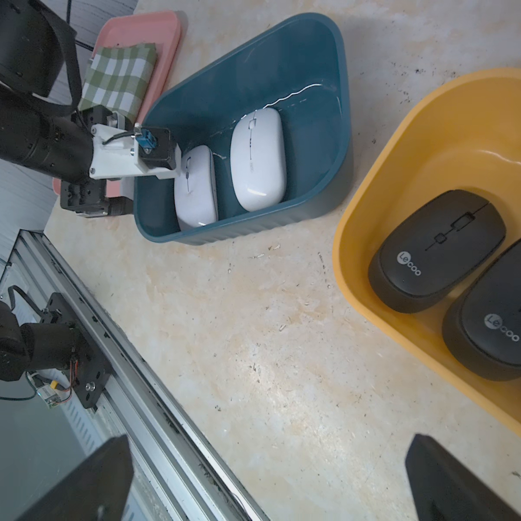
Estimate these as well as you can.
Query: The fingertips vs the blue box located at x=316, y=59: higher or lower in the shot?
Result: lower
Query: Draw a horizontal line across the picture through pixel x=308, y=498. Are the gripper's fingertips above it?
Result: yes
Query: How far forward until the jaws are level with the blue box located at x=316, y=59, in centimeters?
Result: 26.8
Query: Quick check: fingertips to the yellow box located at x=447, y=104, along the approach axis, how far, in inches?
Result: 6.2
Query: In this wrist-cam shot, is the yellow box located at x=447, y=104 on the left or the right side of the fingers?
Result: right
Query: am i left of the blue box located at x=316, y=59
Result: yes
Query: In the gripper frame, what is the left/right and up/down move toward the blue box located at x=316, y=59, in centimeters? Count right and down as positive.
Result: [3.9, -13.2]
